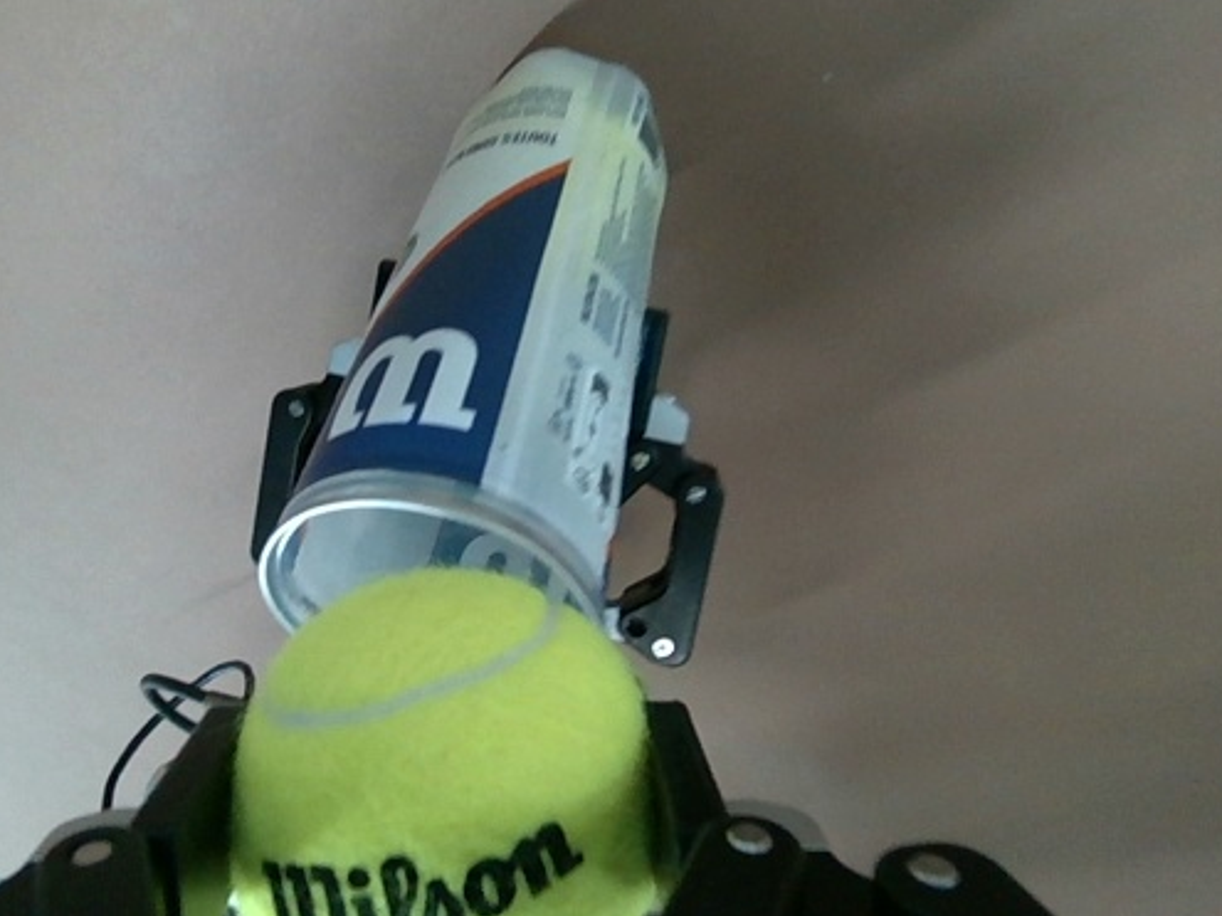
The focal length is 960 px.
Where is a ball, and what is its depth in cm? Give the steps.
Position in the image: (445, 771)
Edges: (238, 774), (648, 774)
Apparent size = 648 - 238 = 410 px
Physical size ≈ 5.8 cm
Distance from the camera = focal length * physical size / apparent size = 960 * 5.8 / 410 = 13.6 cm
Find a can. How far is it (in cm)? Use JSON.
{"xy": [480, 423], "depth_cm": 20.5}
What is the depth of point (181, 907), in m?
0.119
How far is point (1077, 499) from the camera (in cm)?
43.8
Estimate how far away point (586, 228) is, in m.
0.256
